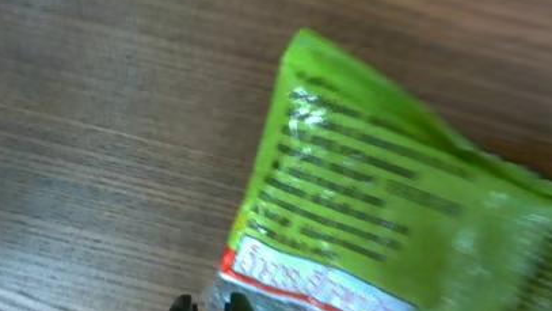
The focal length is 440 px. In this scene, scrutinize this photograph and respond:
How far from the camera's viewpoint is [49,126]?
135 mm

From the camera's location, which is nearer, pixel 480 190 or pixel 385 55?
pixel 480 190

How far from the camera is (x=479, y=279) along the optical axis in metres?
0.117

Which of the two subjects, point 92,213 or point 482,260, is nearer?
point 482,260

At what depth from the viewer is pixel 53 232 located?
0.140 m

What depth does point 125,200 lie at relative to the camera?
0.140m

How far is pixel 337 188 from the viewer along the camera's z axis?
0.389 feet

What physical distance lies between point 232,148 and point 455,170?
63 millimetres

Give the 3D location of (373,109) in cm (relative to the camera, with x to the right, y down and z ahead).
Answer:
(2.4, -1.1, 11.4)

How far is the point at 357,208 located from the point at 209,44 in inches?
2.57

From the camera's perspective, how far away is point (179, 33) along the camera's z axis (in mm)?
133

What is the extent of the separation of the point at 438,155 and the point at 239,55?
0.208 feet

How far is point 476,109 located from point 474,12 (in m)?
0.028

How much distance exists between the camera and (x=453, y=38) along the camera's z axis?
0.139 metres

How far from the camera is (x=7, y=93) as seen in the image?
132 mm

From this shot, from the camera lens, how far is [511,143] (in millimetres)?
145

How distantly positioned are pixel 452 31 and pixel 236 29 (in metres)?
0.064

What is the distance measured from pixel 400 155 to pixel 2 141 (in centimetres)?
12.3

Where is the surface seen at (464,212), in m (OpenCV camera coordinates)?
(0.046, 0.014, 0.115)

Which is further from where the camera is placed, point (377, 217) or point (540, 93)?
point (540, 93)

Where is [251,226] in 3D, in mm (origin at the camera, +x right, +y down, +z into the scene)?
(-7, 20, 126)
